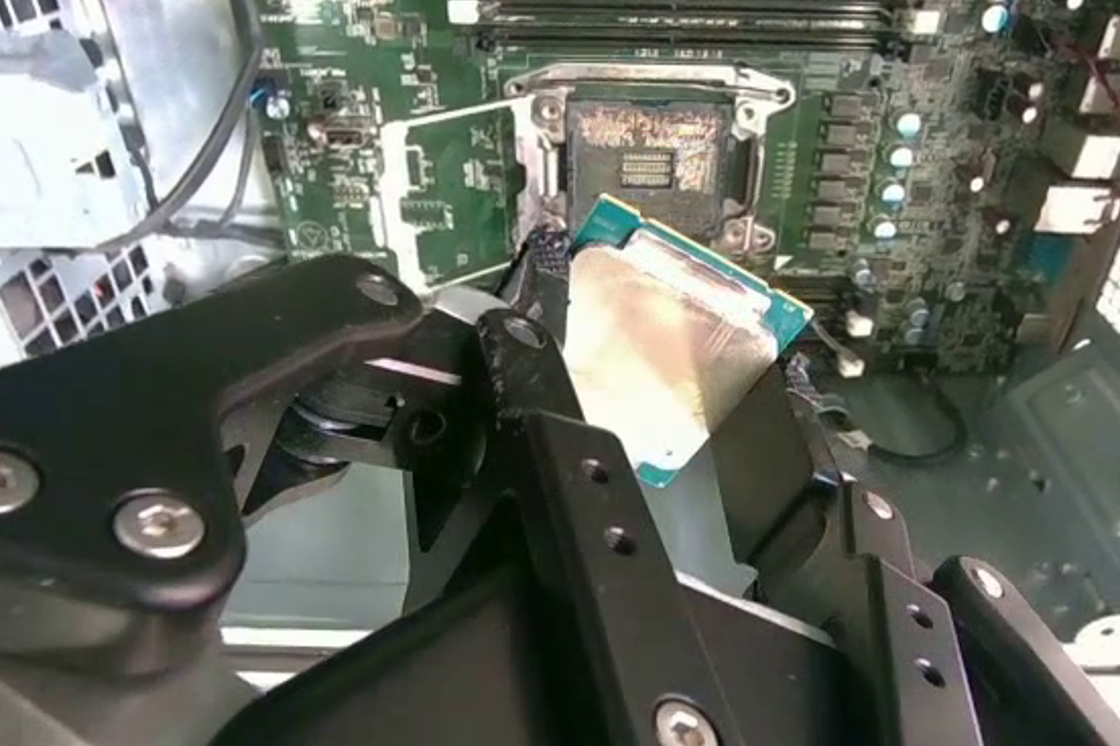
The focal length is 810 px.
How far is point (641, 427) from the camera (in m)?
0.159
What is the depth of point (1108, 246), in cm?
28.2
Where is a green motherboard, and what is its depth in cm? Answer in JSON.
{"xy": [818, 86], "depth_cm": 28.3}
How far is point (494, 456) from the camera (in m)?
0.094
